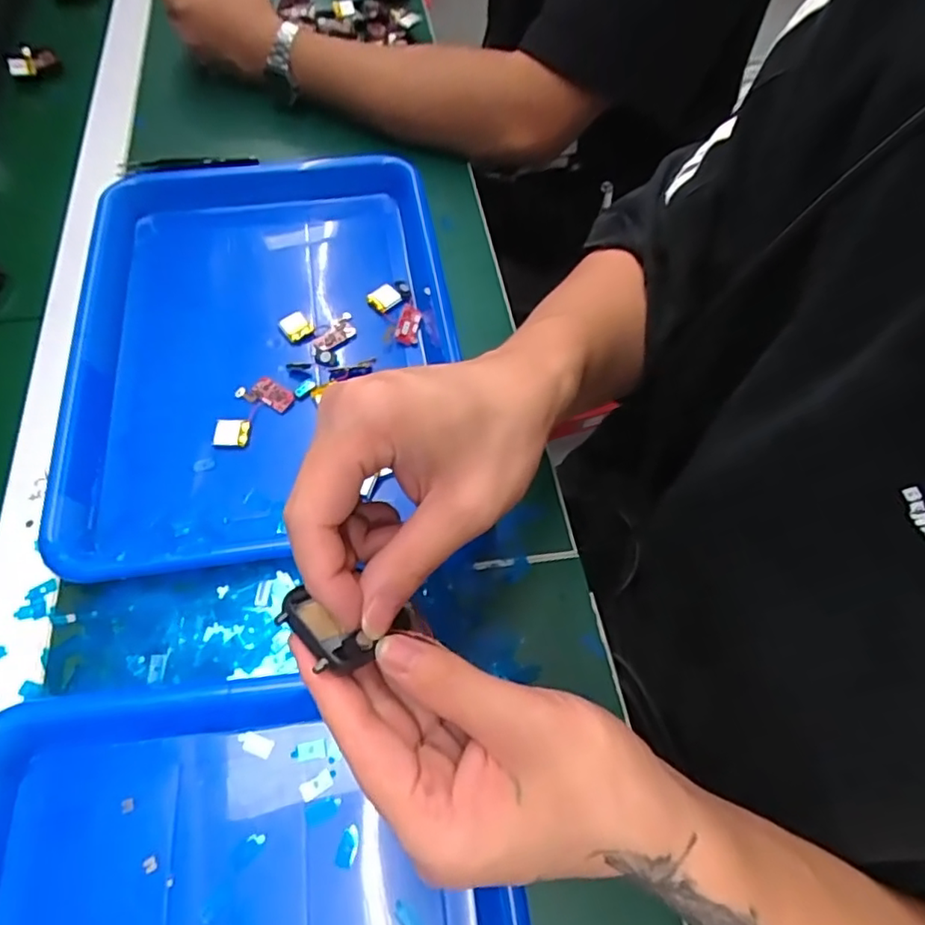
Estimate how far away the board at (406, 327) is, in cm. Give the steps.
Edge pixels: (411, 303), (404, 345)
True span ≈ 3.1 cm
Span in pixels = √((411 - 404)² + (345 - 303)²) = 43 px
Focal length ≈ 590 px
Depth = focal length · true span / span in pixels = 590 · 3.1 / 43 = 42.5 cm
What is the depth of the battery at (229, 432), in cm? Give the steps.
Edge pixels: (213, 434), (250, 434)
True span ≈ 2.3 cm
Span in pixels = 250 - 213 = 37 px
Depth = focal length · true span / span in pixels = 590 · 2.3 / 37 = 36.7 cm
